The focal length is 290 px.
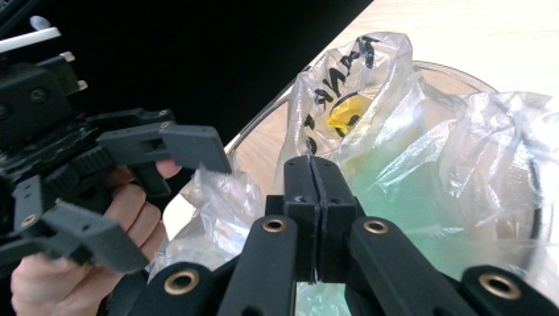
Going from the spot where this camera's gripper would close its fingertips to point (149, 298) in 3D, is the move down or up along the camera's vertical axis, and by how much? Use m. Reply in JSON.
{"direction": "down", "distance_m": 0.018}

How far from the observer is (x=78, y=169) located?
0.168 m

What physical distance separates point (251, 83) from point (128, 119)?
92.7cm

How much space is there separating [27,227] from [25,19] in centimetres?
87.4

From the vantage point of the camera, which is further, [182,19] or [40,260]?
[182,19]

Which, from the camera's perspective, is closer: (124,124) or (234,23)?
(124,124)

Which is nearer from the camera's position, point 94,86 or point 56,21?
point 56,21

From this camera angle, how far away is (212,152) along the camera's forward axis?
5.41 inches

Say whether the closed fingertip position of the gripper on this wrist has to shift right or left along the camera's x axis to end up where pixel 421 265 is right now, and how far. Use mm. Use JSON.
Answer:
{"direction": "right", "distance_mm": 19}

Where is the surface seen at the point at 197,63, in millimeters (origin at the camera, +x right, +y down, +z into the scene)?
(-274, -314, 956)

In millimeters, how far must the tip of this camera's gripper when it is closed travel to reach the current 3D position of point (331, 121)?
67

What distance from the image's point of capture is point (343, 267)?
7.8 centimetres

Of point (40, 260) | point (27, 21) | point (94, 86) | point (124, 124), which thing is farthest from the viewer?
point (94, 86)

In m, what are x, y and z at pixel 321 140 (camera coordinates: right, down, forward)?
(0.024, -0.010, 0.167)

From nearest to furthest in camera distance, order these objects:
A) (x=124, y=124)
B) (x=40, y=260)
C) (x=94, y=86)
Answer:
(x=40, y=260) → (x=124, y=124) → (x=94, y=86)

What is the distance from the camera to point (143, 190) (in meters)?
0.189

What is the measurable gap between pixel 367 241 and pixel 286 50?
1.095 meters

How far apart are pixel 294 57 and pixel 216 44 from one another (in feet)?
1.005

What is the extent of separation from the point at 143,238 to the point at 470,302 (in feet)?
0.611

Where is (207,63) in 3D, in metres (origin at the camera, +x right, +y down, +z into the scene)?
(-0.242, -0.319, 0.969)

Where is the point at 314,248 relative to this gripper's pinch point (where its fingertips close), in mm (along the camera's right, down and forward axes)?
(1, 19, -33)

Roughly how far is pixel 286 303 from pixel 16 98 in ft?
0.623

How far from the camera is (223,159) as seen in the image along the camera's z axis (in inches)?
5.53

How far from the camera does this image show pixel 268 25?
3.282 feet

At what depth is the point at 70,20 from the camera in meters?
0.754

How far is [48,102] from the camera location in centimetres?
17.0

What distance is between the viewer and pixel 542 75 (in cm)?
27.1
